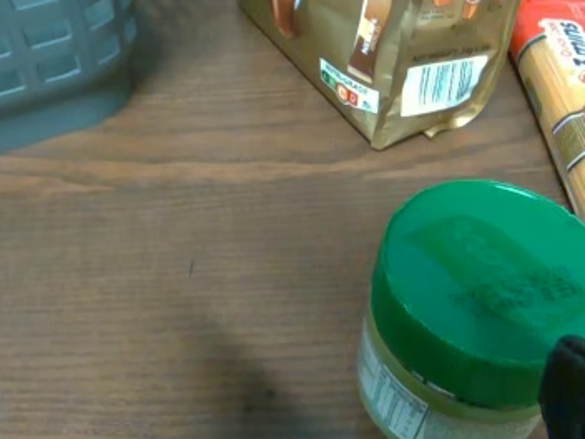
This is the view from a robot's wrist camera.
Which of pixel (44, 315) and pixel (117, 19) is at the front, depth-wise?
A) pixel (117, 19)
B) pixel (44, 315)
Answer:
B)
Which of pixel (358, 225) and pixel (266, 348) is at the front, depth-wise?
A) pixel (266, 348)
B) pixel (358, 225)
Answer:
A)
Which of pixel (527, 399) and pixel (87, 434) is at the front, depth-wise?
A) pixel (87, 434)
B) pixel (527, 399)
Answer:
B)
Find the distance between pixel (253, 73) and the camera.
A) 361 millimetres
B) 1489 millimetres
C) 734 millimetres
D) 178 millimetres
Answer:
A)
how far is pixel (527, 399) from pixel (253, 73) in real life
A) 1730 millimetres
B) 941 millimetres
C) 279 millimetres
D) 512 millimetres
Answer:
C)
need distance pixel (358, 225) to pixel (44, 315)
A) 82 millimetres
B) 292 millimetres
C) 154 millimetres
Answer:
C)
